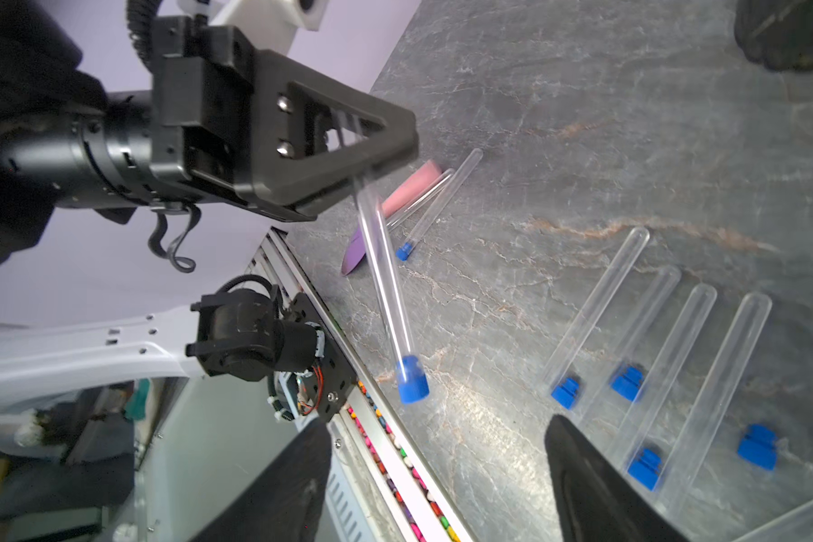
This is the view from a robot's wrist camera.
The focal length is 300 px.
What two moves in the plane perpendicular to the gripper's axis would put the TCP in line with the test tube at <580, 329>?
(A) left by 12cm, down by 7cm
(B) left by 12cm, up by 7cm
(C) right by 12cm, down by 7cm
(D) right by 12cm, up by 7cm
C
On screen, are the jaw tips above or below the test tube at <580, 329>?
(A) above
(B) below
B
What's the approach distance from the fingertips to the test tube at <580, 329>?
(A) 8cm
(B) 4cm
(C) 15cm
C
